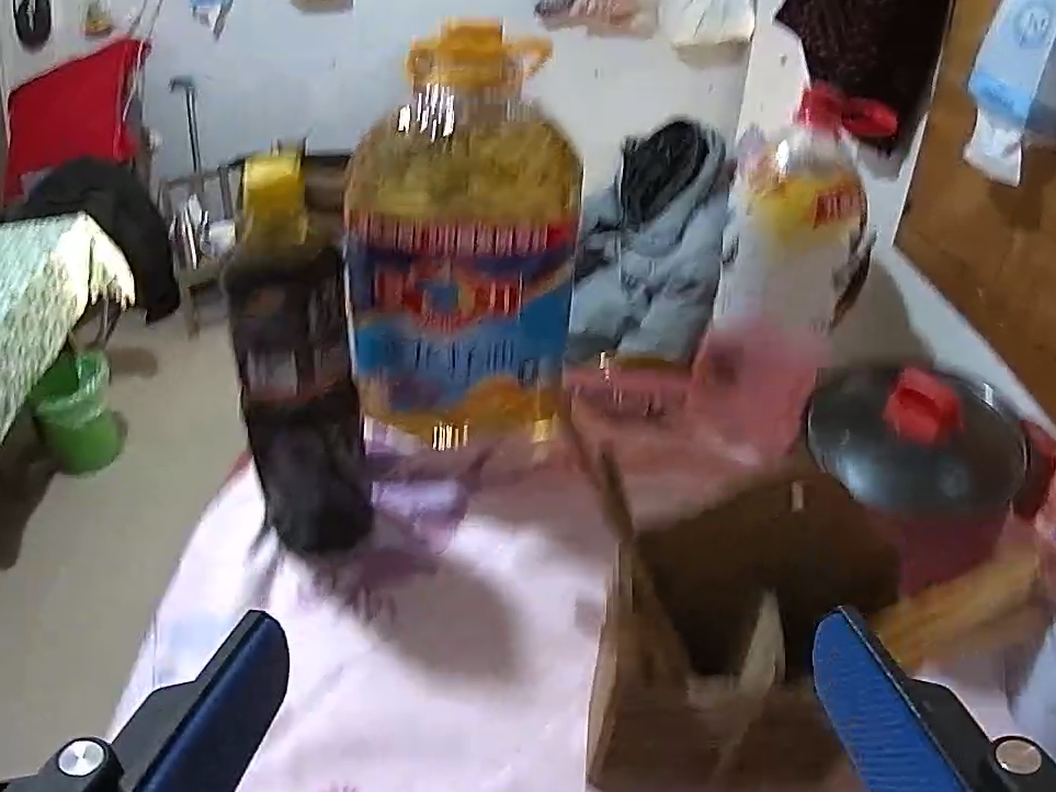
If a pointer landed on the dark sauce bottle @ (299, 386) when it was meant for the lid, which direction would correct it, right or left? right
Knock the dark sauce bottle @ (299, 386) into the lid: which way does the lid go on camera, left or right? right
